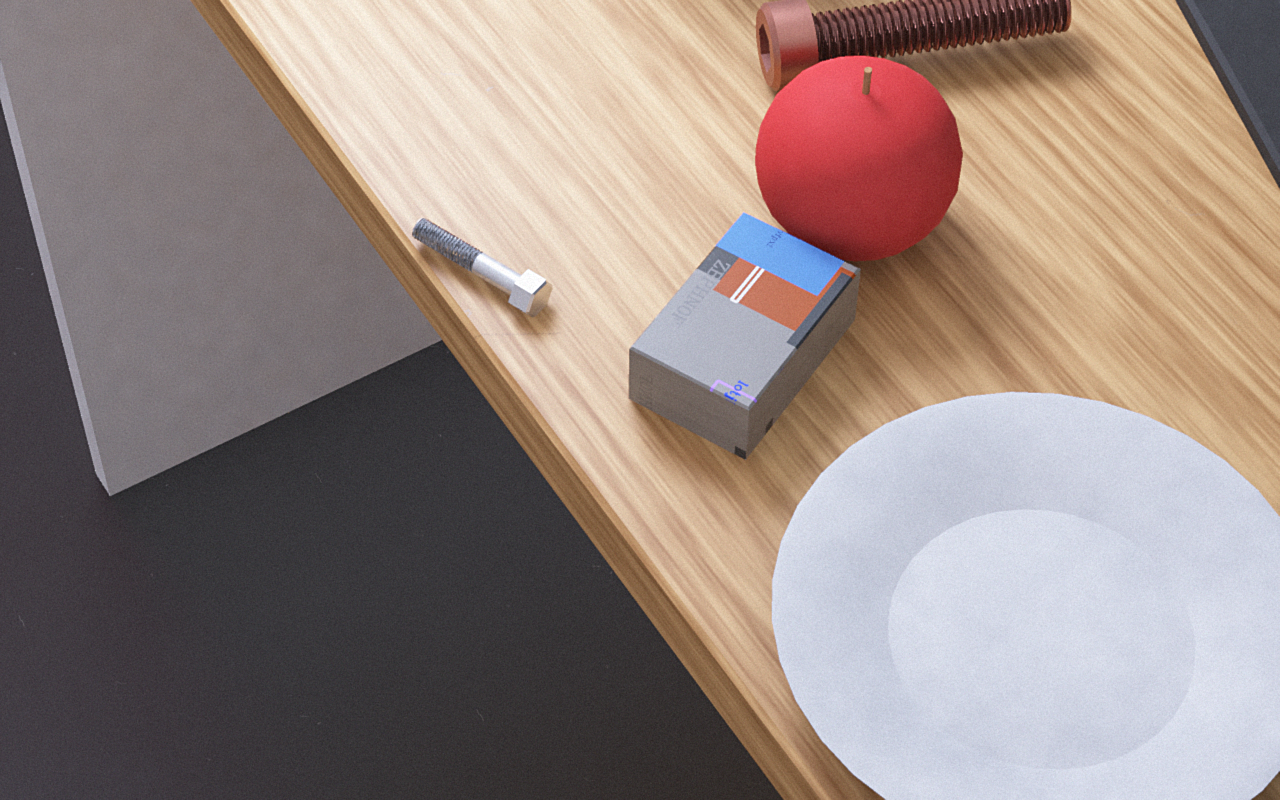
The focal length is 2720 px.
Distance from camera: which is greater, the bolt at 892,29 or the plate at 1035,608? Use a full sentence.

Ranking the bolt at 892,29 and the plate at 1035,608 by depth, the farther comes out as the bolt.

Compute the depth of the box at 743,335 in camera coordinates. Use a full sentence.

The camera sees the box at 743,335 at a depth of 85.3 cm.

The box at 743,335 to the plate at 1035,608, how far? Use a full sentence.

The distance of the box at 743,335 from the plate at 1035,608 is about 12.5 cm.

